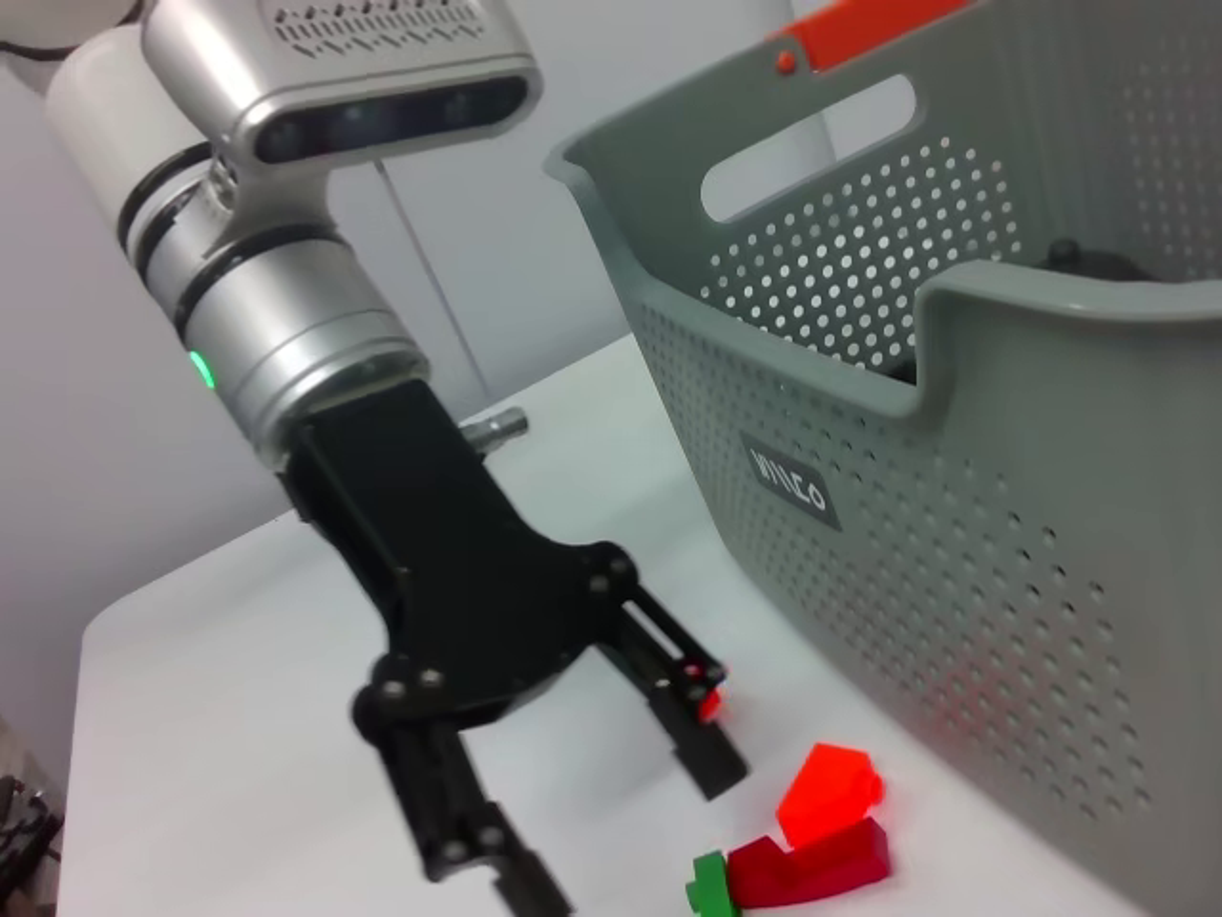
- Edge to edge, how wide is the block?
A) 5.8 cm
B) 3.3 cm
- B)
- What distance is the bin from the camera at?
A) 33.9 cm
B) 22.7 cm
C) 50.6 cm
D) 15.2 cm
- B)
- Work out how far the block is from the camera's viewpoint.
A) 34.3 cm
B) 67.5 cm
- A)
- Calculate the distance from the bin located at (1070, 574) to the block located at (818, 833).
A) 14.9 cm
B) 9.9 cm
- A)
